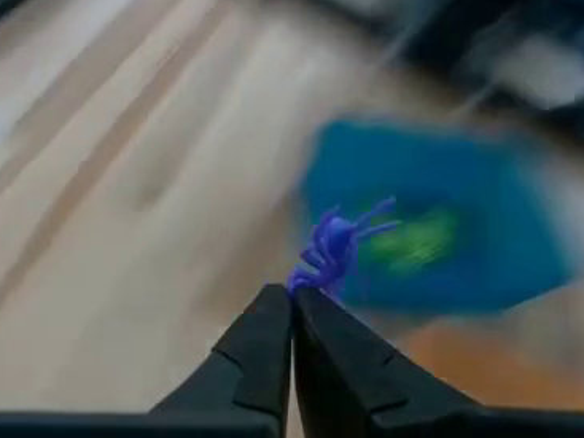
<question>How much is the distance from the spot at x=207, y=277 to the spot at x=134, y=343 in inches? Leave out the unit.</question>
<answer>2.5</answer>
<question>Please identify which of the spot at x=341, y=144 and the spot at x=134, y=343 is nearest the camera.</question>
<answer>spot at x=134, y=343</answer>
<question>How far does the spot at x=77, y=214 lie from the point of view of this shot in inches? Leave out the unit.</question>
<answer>12.2</answer>
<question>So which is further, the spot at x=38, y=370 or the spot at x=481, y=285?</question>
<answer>spot at x=481, y=285</answer>
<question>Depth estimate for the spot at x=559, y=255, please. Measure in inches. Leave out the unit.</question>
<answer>15.1</answer>
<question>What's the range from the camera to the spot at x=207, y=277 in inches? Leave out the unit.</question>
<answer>12.6</answer>
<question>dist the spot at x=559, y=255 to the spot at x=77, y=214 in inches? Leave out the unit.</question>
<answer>13.1</answer>
